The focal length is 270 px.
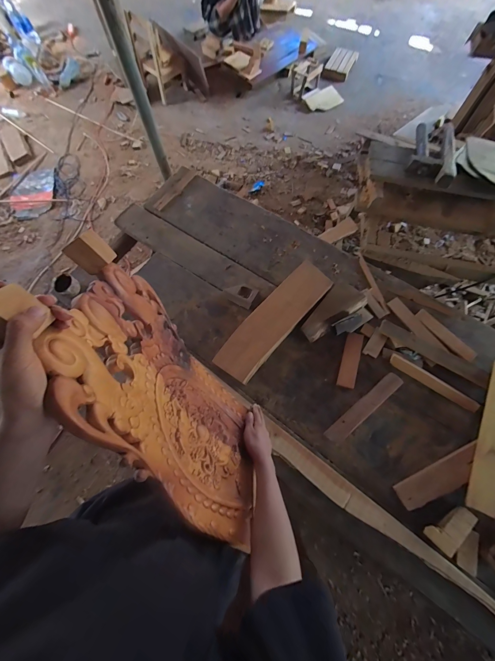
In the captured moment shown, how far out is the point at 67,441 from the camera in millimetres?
1459

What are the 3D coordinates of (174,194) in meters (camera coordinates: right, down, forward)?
(-0.312, -0.582, 1.167)

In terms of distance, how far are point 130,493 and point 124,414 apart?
9.89 inches

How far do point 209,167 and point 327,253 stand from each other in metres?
1.695

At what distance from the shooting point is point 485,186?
3.331ft

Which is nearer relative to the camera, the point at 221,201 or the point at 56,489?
the point at 221,201

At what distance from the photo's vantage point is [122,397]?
385mm

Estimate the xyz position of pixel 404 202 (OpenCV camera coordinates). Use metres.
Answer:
(0.634, -0.515, 1.104)

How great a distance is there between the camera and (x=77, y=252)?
1.398ft

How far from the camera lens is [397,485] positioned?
78.5 cm

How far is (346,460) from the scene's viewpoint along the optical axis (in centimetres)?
82.4

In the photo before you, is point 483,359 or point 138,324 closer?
point 138,324

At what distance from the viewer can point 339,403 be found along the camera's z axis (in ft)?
2.833

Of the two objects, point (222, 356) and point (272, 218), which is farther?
point (272, 218)

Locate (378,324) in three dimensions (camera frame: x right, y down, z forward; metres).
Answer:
(0.453, -0.022, 0.945)

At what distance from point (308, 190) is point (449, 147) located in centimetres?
114.8

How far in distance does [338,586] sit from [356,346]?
1167mm

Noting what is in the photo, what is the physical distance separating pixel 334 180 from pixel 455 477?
2096 mm

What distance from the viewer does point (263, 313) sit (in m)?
0.893

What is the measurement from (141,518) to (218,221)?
1.008 meters

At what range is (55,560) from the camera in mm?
289

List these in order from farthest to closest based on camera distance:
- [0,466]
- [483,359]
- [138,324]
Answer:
[483,359], [138,324], [0,466]

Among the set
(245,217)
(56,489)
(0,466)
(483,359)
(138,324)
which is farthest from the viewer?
(56,489)
